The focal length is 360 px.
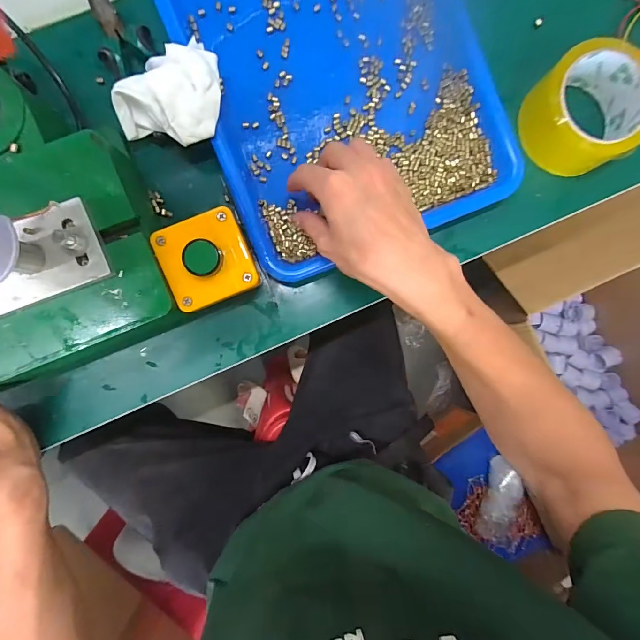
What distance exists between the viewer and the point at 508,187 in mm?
332

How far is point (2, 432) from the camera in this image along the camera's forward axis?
0.28 metres

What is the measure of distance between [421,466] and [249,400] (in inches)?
18.74

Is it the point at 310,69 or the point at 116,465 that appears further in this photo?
the point at 116,465

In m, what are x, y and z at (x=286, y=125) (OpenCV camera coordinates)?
(-0.031, -0.182, 0.336)

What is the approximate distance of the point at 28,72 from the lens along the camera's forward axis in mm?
314

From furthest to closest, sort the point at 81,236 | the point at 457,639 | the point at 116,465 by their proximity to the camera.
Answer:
the point at 116,465 > the point at 81,236 > the point at 457,639

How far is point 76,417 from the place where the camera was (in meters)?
0.34

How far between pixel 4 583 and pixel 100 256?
28.3cm

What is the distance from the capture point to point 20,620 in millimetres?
287

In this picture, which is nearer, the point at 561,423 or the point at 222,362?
the point at 561,423

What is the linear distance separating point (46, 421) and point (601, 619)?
0.44 metres

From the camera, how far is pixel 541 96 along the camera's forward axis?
0.33 meters

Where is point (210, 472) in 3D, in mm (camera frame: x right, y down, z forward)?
(-162, 225, 531)

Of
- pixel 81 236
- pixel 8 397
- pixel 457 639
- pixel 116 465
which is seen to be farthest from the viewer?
pixel 116 465

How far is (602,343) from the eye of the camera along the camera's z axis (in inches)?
40.56

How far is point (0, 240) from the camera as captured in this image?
206 millimetres

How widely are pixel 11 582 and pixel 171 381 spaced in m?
0.20

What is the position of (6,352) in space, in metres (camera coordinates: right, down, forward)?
(-0.238, 0.025, 0.273)

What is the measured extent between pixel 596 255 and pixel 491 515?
0.63 metres

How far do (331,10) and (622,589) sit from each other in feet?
1.61

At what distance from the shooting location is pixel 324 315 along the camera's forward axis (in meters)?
0.35

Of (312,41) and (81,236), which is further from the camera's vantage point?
(312,41)
